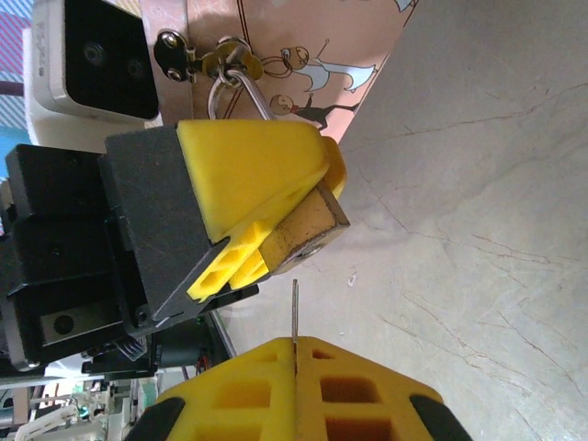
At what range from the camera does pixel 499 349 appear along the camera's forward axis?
135 millimetres

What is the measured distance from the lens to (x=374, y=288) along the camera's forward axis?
20.2cm

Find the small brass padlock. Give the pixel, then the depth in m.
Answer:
(311, 229), 0.103 m

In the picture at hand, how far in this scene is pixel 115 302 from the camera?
12.4 cm

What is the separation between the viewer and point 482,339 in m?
0.14

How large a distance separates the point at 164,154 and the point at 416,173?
12.7 centimetres

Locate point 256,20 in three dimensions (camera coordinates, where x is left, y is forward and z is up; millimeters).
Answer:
(11, 115, 64)

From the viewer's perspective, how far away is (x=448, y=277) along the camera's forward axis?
0.519ft

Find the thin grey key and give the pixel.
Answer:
(294, 311)

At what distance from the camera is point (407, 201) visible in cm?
18.4

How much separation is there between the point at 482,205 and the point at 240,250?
0.333ft

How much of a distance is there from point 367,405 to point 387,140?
16.6cm

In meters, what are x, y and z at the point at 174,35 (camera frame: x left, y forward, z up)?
(0.037, 0.116, 0.060)

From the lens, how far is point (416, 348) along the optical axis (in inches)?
6.75

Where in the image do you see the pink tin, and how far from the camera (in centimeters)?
(303, 38), 12.0 centimeters

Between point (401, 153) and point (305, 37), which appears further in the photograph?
point (401, 153)

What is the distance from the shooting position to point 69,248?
0.11 metres

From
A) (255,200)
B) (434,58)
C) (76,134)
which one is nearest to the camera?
(255,200)

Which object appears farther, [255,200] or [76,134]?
[76,134]

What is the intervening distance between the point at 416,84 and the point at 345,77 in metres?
0.07
